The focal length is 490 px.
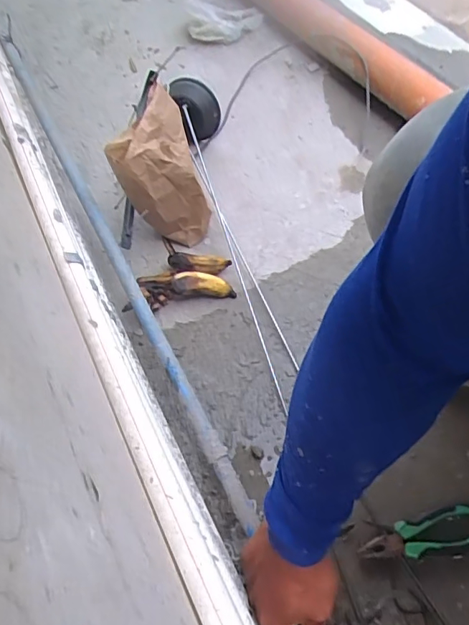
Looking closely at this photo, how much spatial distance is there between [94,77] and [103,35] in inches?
4.19

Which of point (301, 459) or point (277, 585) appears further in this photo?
point (277, 585)

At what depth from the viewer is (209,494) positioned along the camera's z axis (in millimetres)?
634

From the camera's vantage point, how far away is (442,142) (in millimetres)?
253

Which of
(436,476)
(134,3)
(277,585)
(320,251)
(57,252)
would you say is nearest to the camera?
(277,585)

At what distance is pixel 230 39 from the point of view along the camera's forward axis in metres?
1.024

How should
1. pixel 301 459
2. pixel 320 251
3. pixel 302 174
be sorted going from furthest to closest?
pixel 302 174
pixel 320 251
pixel 301 459

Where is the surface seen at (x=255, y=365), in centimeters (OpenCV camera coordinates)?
(3.0, 7.6, 71.1)

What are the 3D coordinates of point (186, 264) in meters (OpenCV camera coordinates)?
(-0.074, -0.075, 0.763)

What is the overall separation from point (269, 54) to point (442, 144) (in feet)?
2.941

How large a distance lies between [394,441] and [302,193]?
0.589m

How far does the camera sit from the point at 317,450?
1.233ft

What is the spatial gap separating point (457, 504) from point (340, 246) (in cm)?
41.5

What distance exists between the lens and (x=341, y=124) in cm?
95.3

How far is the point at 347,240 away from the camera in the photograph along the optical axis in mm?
815

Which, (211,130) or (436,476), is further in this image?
(211,130)

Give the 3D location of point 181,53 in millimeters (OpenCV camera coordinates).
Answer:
(-101, -496, 947)

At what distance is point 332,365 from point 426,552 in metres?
0.371

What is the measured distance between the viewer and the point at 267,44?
1.030 meters

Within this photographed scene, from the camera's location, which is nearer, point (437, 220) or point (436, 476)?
point (437, 220)

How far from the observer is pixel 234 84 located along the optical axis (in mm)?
1018

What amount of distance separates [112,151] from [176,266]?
0.198m

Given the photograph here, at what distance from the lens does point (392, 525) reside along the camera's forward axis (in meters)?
0.594
